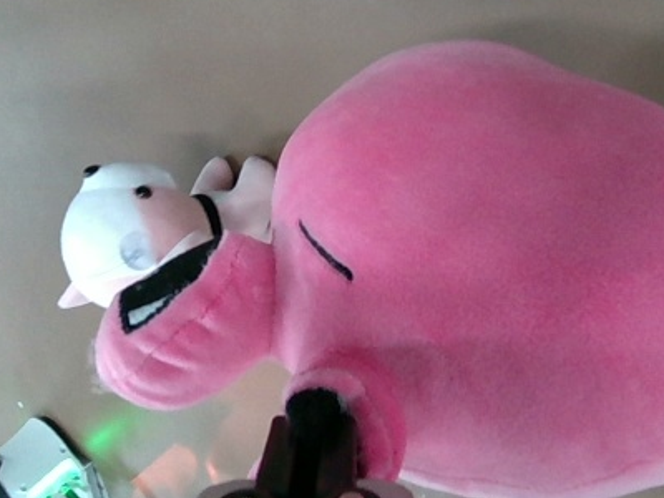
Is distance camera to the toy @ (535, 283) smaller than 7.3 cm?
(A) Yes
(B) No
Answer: (B) No
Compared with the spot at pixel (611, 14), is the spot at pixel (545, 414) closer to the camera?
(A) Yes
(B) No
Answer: (A) Yes
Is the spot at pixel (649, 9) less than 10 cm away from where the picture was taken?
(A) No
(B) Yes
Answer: (A) No
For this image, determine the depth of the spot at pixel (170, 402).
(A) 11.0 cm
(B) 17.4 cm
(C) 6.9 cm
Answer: (B) 17.4 cm
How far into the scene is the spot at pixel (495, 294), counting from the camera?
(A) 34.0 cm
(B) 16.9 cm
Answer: (B) 16.9 cm
